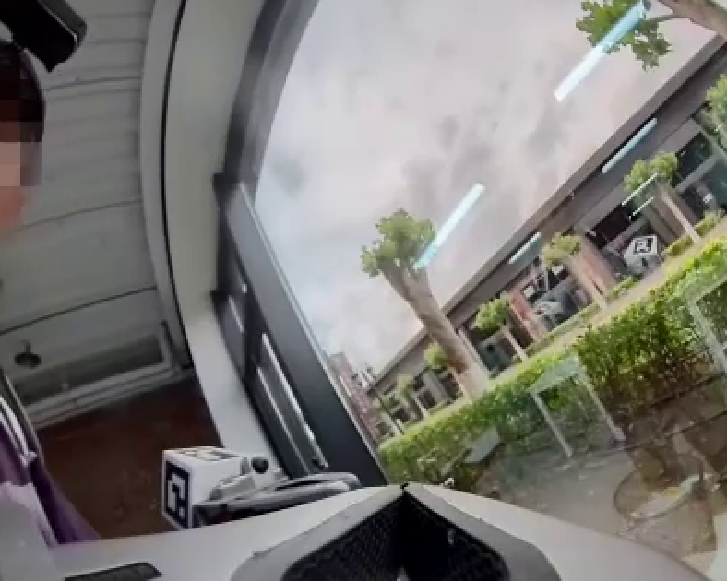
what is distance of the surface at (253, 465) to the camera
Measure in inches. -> The camera is 8.7 in from the surface at (253, 465).
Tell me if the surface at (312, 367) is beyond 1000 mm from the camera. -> No.
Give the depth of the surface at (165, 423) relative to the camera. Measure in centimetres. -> About 194.0 cm.
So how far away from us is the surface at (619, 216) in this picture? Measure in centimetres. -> Estimated at 36.4 cm.
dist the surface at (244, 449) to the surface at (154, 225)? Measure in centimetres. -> I get 128.4 cm.
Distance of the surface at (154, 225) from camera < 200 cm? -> Yes.
